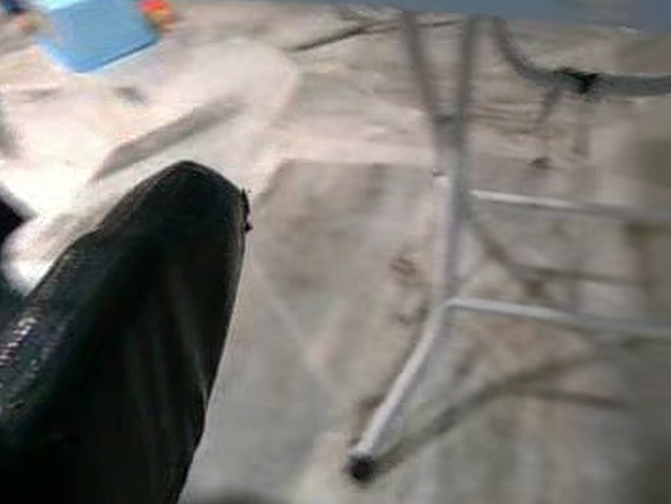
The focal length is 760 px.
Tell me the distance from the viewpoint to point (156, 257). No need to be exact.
It's roughly 3 in from the lens.
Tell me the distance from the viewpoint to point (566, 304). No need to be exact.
It's roughly 45 in from the lens.
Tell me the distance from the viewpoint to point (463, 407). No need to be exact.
It's roughly 41 in from the lens.
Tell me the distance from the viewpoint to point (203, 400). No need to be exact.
It's roughly 4 in from the lens.
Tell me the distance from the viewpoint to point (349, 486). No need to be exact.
It's roughly 39 in from the lens.
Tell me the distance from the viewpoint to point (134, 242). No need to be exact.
It's roughly 3 in from the lens.
